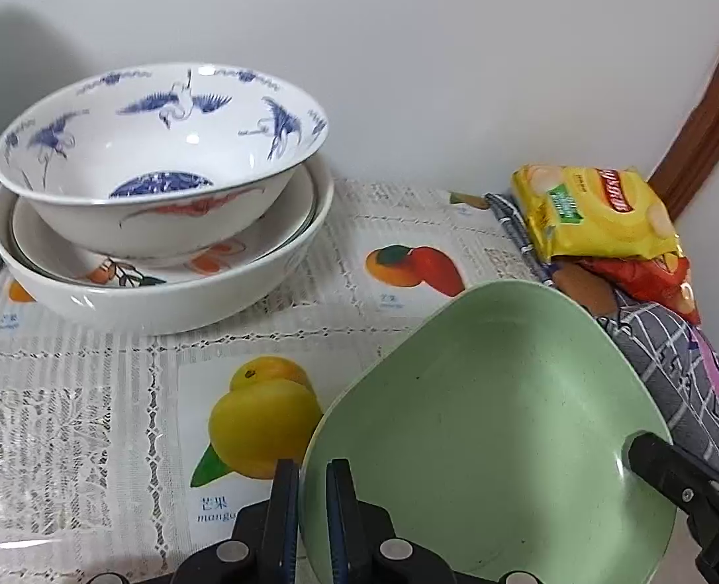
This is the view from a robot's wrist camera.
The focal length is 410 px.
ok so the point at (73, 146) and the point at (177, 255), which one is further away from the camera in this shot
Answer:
The point at (73, 146) is more distant.
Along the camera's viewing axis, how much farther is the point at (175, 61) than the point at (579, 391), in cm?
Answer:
Close to 8.8 cm.
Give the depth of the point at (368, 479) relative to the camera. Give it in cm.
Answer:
12.9 cm from the camera.
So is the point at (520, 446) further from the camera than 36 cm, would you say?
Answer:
No
